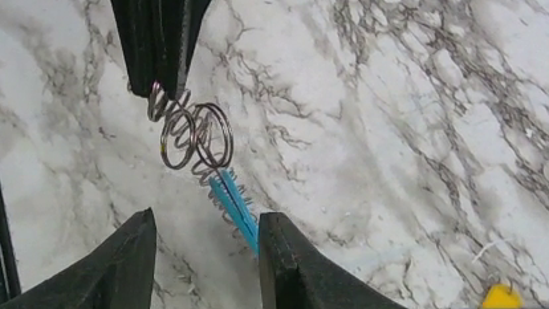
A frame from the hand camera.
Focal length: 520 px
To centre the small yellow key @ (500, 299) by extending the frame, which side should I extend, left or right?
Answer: right
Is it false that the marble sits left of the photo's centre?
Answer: yes
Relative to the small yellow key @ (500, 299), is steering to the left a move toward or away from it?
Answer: away from
